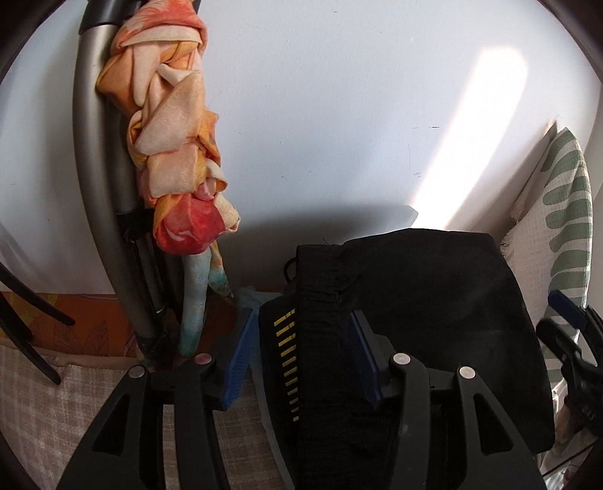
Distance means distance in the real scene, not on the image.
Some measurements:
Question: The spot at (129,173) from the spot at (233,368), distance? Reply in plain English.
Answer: The Euclidean distance from the spot at (129,173) to the spot at (233,368) measures 10.3 centimeters.

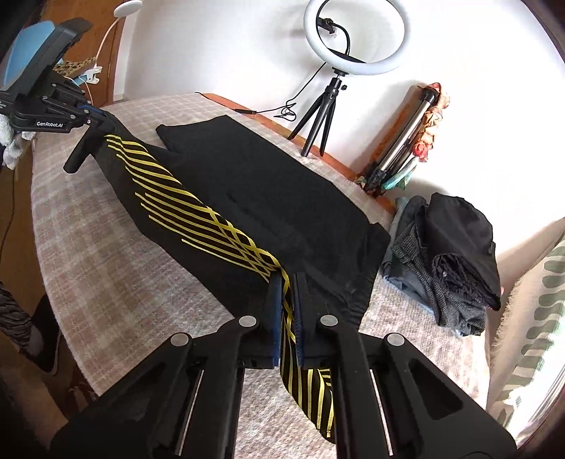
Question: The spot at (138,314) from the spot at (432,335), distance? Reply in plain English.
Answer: The Euclidean distance from the spot at (138,314) to the spot at (432,335) measures 39.4 centimeters.

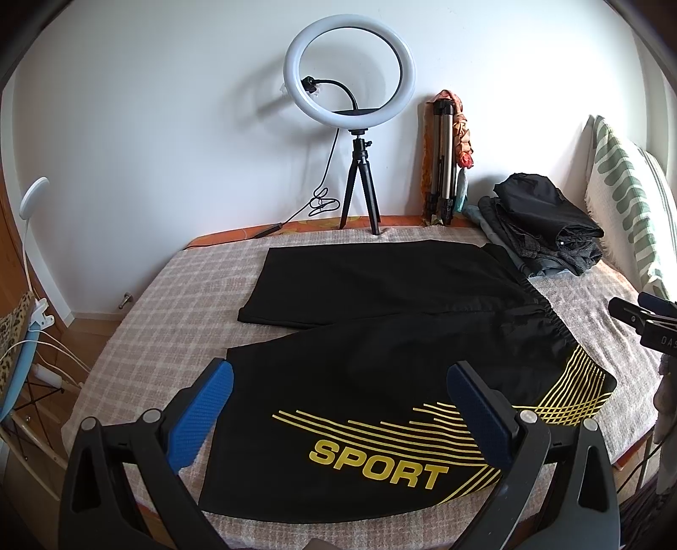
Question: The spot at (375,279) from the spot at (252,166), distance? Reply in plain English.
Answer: The Euclidean distance from the spot at (375,279) to the spot at (252,166) measures 41.9 centimeters.

